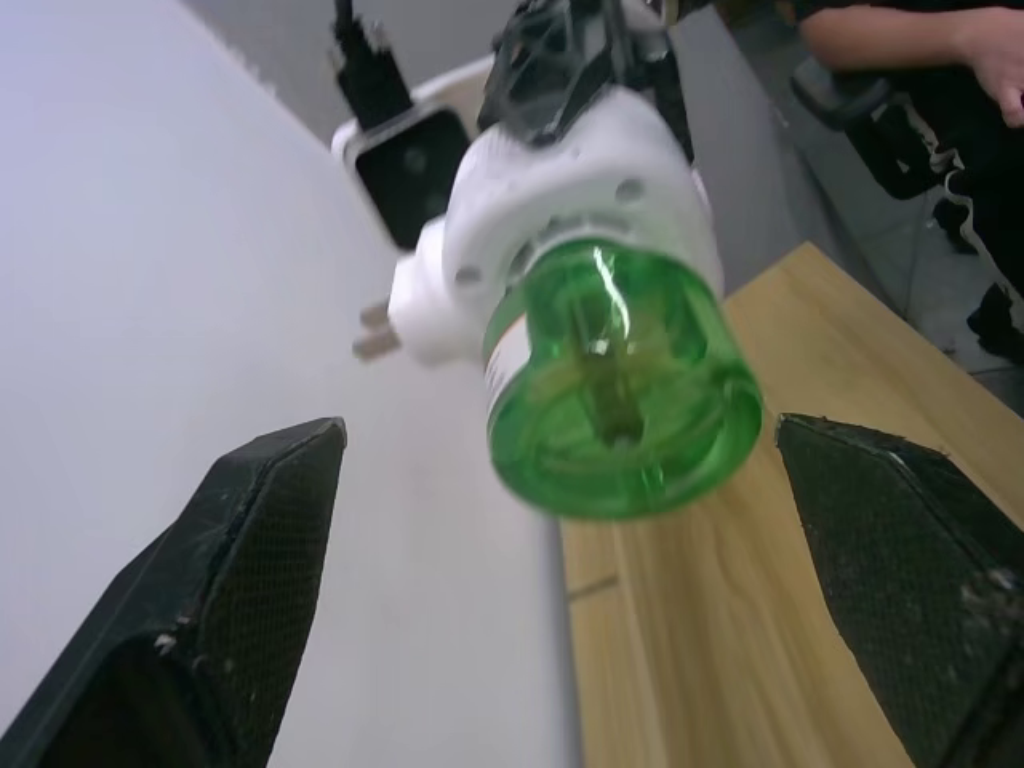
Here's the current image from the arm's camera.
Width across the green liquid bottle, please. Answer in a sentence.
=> That'd be about 0.043 m.
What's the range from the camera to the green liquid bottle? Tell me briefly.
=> Around 0.103 m.
